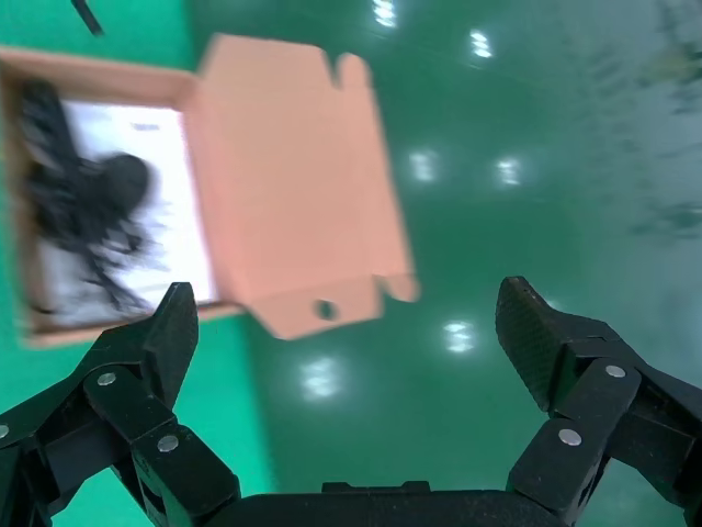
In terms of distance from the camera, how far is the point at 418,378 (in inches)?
27.06

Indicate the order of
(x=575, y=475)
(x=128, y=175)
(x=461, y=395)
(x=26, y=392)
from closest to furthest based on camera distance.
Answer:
(x=575, y=475) → (x=26, y=392) → (x=128, y=175) → (x=461, y=395)

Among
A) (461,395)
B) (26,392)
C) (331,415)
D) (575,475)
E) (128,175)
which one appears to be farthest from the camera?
(461,395)

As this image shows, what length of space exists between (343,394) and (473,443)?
274mm

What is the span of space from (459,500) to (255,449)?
0.466m

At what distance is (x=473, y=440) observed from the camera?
2.439 feet

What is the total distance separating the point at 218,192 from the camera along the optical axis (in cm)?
46.5

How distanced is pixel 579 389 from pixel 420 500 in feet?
0.149

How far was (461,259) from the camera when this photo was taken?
836 mm

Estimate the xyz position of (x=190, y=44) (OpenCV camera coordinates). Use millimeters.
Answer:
(-187, -254, 542)

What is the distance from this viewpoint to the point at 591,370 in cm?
10.2

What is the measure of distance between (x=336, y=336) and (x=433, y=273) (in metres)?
0.240

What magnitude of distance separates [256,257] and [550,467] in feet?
1.363

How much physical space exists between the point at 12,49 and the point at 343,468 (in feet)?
1.751

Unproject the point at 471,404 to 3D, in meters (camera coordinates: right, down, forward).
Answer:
(0.186, 0.220, 0.759)

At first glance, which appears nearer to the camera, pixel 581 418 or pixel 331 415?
pixel 581 418

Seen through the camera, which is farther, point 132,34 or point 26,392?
point 132,34

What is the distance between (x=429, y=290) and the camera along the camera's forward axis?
2.470 ft

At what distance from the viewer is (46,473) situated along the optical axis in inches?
3.36

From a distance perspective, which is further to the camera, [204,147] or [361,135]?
[361,135]

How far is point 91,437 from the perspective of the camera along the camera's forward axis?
9.3cm

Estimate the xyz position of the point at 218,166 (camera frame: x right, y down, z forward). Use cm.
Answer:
(-13.0, -9.5, 46.2)

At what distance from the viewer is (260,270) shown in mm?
472
